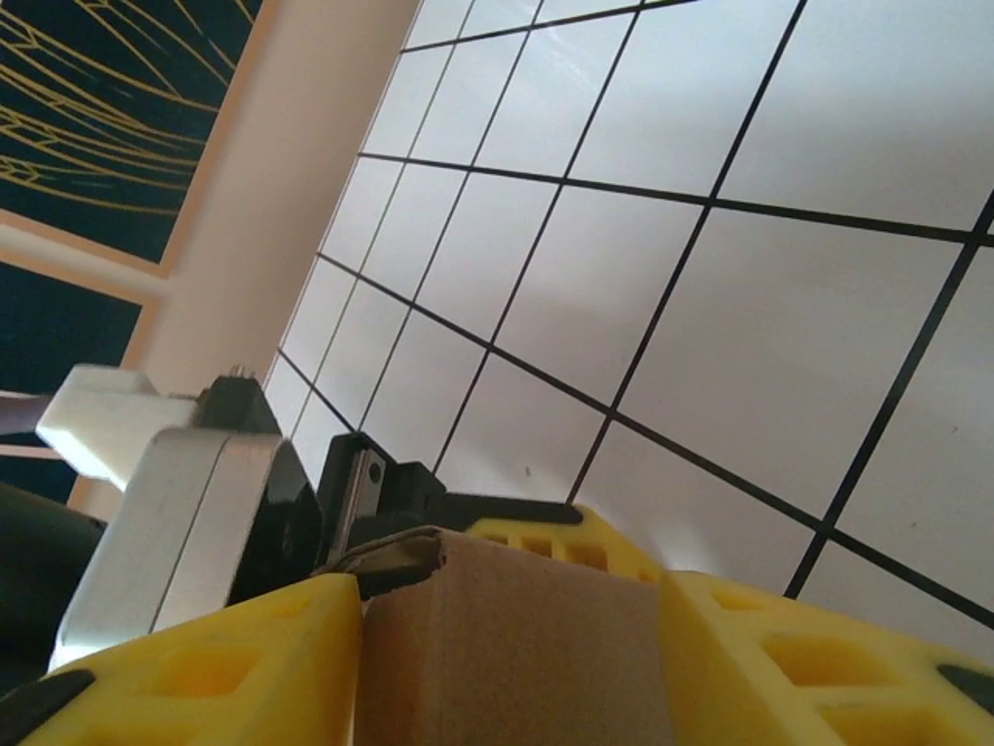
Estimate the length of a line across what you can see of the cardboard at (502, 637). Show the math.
Actual span ≈ 4.4 cm
Endpoints: (364, 637), (656, 637)
Apparent span = 656 − 364 = 292 px
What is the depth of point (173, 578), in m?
0.090
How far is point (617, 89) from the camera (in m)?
0.325
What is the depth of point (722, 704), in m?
0.068
